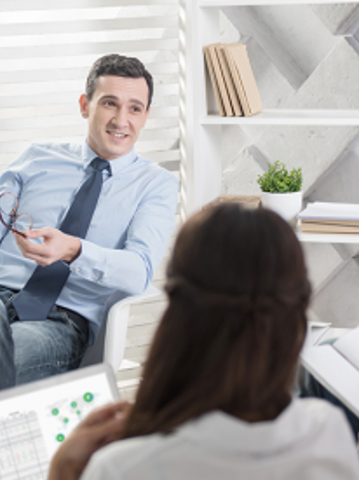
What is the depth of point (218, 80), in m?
2.70
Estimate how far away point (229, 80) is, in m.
2.68
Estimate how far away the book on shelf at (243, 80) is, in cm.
268.2
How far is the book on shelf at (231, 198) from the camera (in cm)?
274.4
